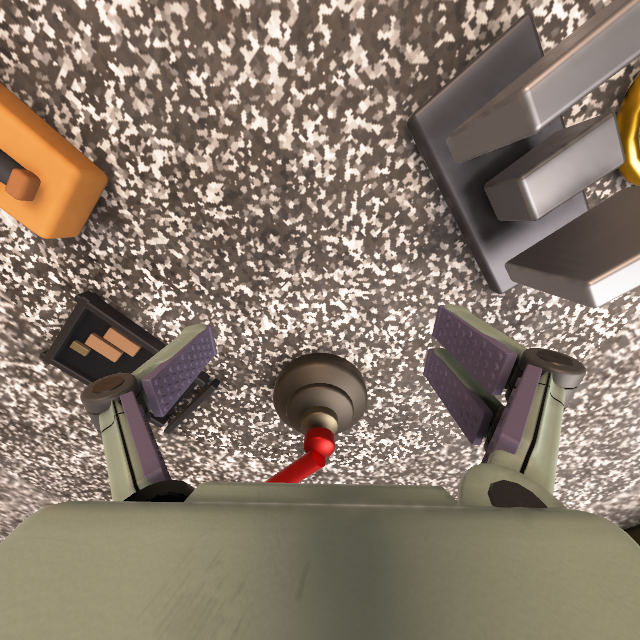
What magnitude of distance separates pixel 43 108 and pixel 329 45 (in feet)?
0.679

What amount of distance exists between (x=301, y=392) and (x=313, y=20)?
0.271 metres

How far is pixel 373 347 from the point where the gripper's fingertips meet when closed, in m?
0.126

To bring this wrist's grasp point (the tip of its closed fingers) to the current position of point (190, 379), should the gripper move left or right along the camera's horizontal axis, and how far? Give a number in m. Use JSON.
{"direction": "left", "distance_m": 0.061}

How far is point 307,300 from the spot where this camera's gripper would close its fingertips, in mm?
98

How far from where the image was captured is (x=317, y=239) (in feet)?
0.655

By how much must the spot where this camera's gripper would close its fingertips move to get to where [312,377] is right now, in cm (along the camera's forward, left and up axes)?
(9.8, 0.9, -4.5)

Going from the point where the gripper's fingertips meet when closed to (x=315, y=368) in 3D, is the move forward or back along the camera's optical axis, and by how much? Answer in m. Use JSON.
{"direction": "forward", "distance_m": 0.099}

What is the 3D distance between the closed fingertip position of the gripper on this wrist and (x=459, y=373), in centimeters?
6.9

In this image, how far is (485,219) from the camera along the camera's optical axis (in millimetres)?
178

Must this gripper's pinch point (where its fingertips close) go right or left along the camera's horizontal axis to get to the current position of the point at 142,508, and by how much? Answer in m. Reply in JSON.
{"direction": "left", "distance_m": 0.026}

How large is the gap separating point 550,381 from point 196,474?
0.411 metres

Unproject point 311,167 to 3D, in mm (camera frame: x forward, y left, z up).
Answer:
(179, 7, 118)

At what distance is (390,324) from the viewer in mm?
231

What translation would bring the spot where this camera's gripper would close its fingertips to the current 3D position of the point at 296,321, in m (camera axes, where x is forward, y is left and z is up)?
(0.101, 0.025, 0.010)

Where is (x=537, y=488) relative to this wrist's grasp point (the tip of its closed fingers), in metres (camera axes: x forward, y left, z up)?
(-0.092, -0.034, -0.016)

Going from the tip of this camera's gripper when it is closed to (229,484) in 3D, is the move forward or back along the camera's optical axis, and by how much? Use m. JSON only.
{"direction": "back", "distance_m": 0.090}

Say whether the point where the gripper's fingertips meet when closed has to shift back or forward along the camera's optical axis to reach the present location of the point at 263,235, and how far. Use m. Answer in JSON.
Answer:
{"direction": "forward", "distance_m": 0.069}

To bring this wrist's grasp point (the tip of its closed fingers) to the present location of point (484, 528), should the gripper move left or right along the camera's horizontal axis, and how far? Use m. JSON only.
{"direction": "right", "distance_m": 0.020}

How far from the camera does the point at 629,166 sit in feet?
0.549
